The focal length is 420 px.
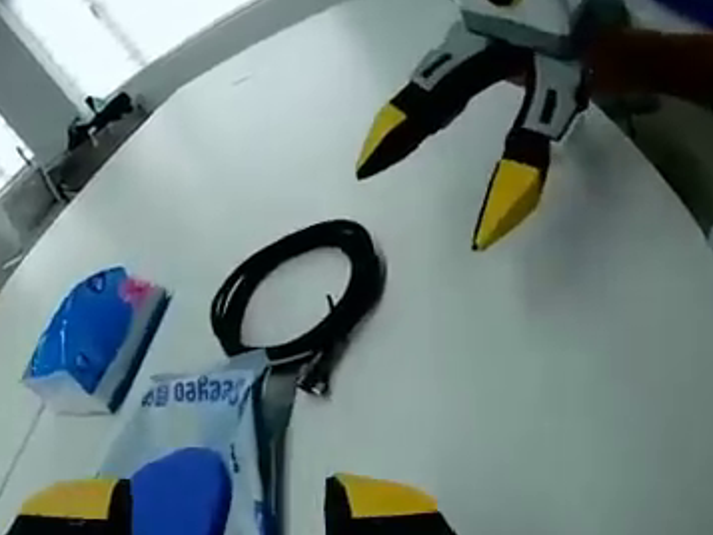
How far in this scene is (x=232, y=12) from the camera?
1.907 meters

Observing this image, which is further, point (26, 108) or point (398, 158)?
point (26, 108)

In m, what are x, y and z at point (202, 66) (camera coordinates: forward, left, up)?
(2.100, 0.806, 1.157)

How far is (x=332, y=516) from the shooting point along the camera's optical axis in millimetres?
96

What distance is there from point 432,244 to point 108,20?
262.3cm

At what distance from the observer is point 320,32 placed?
1114 millimetres

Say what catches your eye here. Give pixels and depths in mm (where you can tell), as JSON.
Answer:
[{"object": "coiled black cable", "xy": [298, 284]}, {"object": "small blue pouch", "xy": [88, 342], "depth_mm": 292}, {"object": "white table", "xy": [606, 438]}]

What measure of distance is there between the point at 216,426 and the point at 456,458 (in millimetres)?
133

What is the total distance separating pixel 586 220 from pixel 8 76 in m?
3.357

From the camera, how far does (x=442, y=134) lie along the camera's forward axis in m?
0.392

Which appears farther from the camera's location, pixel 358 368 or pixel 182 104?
pixel 182 104

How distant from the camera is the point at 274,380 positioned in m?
0.257

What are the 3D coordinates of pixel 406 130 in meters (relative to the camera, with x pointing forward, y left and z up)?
(0.257, -0.035, 0.085)

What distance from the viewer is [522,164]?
0.209 m

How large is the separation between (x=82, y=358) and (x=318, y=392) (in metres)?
0.200

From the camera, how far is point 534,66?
0.741ft

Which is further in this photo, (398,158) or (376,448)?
(398,158)

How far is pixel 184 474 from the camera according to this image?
202 millimetres
